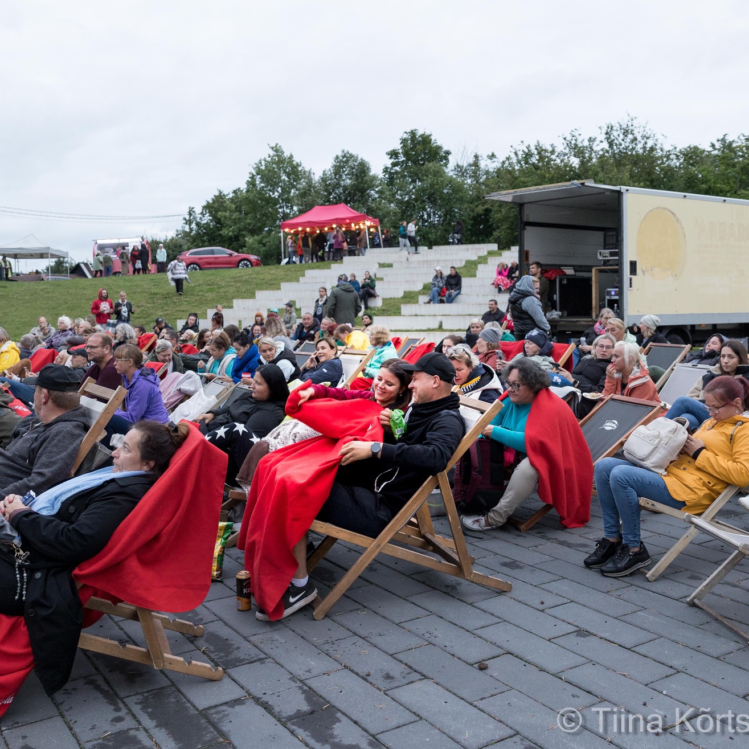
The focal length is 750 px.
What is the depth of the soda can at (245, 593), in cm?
373.6
